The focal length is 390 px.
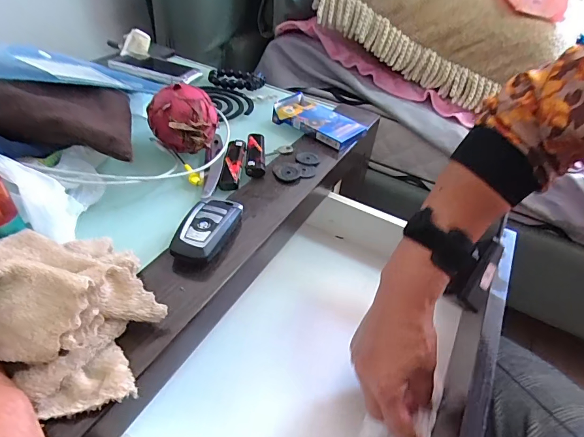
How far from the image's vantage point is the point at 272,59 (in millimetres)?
728

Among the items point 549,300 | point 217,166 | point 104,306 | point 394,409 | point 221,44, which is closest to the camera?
point 104,306

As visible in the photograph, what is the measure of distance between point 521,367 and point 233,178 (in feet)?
1.675

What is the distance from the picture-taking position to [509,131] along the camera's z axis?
318mm

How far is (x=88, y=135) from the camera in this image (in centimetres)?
31.5

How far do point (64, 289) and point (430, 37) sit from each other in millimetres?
657

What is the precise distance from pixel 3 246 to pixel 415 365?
12.81 inches

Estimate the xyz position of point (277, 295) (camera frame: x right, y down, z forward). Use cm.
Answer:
(-1.7, 9.5, 48.6)

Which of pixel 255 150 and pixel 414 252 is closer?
pixel 414 252

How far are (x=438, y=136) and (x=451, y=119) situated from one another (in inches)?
1.92

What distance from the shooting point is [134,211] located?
1.188 ft

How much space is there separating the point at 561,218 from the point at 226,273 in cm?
54.8

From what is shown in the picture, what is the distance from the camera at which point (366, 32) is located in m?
0.662

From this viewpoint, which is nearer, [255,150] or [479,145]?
[479,145]

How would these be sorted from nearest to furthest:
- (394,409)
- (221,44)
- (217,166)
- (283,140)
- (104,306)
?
1. (104,306)
2. (394,409)
3. (217,166)
4. (283,140)
5. (221,44)

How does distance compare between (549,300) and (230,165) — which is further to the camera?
(549,300)

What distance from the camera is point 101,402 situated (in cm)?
21.5

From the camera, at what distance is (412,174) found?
0.710 meters

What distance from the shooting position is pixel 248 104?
20.72 inches

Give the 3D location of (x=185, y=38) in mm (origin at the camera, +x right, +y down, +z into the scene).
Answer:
(-208, -351, 764)

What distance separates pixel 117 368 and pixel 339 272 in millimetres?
344

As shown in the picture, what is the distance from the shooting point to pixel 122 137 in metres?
0.334

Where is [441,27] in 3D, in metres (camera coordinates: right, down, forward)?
(0.246, -0.313, 0.642)
